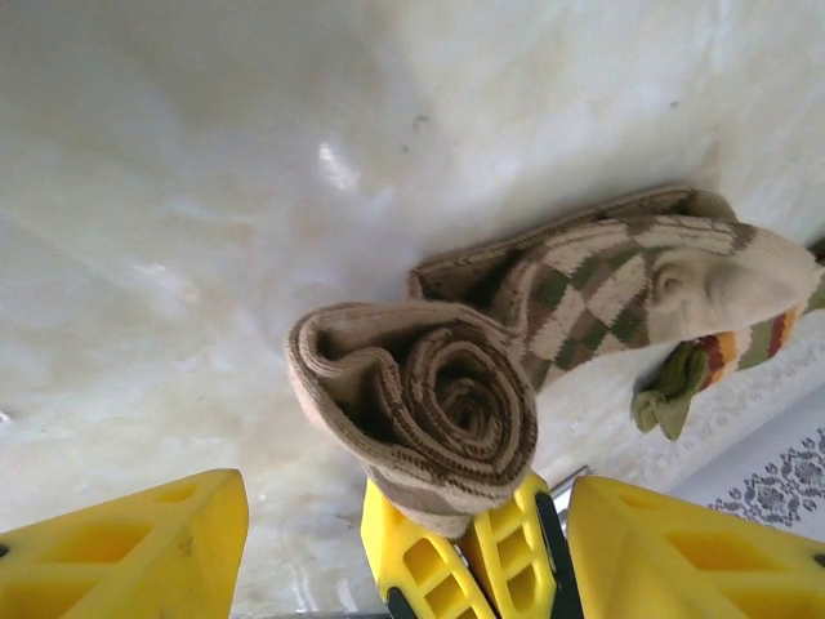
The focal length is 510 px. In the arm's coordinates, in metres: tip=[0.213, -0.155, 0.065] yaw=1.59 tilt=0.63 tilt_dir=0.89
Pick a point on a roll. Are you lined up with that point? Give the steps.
Roll: pixel (445, 400)
Going straight down, the gripper lands at: (359, 411)
Gap right in the image: about 0.019 m
Gap up in the image: about -0.004 m
Image right, in the arm's axes = (cos(yaw), sin(yaw)) = (cos(1.59), sin(1.59)) = (-0.019, 1.000)
Image up, in the arm's axes = (-sin(yaw), cos(yaw)) = (-1.000, -0.019)
Move = gap right * image right + gap up * image up = 0.019 * (-0.019, 1.000) + (-0.004) * (-1.000, -0.019) = (0.004, 0.019) m
New position = tip + move = (0.213, -0.155) + (0.004, 0.019) = (0.217, -0.136) m
Distance to move = sqrt(0.004^2 + 0.019^2) = 0.019 m
Lined up (within 0.02 m)? 0.019 < 0.02, so yes
